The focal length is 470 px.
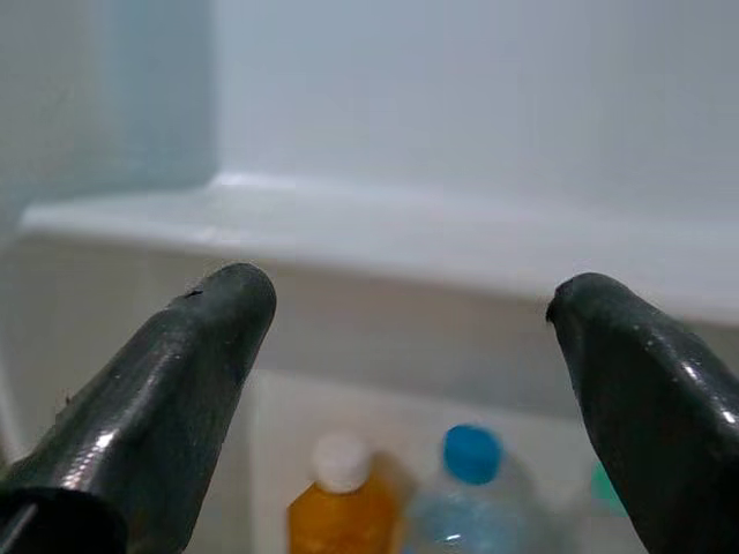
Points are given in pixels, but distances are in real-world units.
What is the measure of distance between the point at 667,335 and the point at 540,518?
0.644 feet

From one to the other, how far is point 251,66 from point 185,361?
158mm

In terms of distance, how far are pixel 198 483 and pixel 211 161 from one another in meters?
0.163

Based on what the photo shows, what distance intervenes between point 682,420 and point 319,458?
0.647 ft

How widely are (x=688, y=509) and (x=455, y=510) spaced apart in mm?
177

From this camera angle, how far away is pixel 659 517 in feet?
0.219

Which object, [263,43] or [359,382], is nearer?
[263,43]

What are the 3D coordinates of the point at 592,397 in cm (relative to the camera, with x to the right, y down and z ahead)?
(4.0, 2.3, 8.3)

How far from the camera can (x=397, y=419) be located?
240 millimetres

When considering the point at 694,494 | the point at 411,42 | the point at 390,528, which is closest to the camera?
the point at 694,494

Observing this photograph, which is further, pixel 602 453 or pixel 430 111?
pixel 430 111

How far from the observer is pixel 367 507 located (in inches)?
9.23

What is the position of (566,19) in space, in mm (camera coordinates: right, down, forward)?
(69, -87, 160)

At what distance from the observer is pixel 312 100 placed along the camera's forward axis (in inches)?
7.39

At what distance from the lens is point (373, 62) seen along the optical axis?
0.179m

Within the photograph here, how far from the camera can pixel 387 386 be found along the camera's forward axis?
0.235 metres

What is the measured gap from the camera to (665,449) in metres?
0.066

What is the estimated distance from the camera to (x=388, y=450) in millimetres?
247

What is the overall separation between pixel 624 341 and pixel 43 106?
7.89 inches

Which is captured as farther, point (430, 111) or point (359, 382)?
point (359, 382)

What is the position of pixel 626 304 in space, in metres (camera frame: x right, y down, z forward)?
(0.046, 0.006, 0.082)

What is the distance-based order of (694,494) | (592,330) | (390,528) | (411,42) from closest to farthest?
(694,494) → (592,330) → (411,42) → (390,528)

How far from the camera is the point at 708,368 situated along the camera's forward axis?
0.065 m
